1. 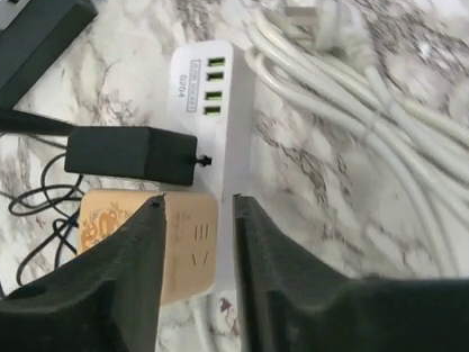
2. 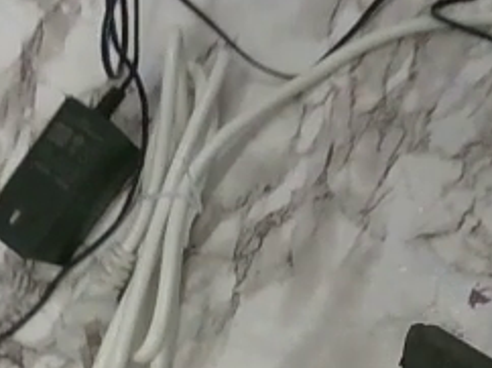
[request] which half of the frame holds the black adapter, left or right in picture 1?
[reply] Left
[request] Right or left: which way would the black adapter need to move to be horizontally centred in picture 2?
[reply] Right
